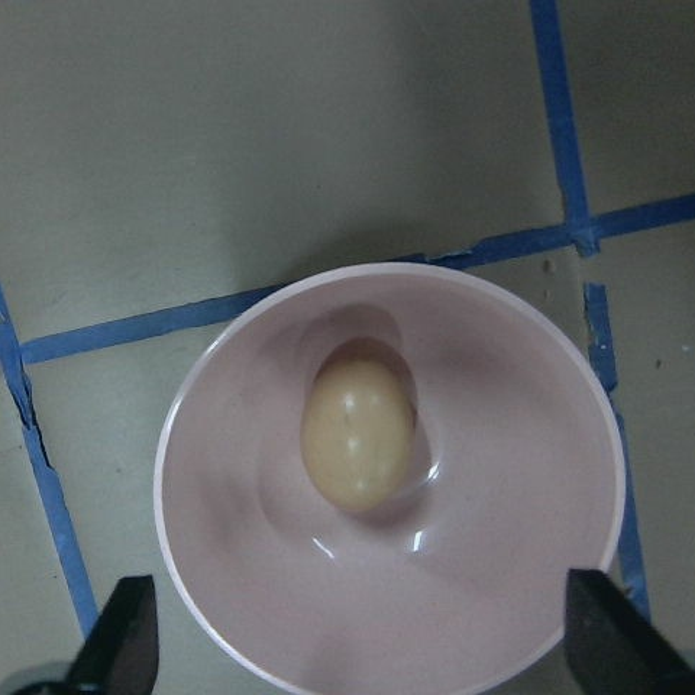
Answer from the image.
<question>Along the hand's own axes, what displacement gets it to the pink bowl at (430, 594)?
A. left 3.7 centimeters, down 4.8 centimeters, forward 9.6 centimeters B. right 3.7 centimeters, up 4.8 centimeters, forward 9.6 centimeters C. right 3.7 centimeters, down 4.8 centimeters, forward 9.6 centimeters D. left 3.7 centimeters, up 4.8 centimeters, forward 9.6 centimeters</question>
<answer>C. right 3.7 centimeters, down 4.8 centimeters, forward 9.6 centimeters</answer>
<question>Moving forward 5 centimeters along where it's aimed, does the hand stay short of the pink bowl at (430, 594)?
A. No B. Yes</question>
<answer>B. Yes</answer>
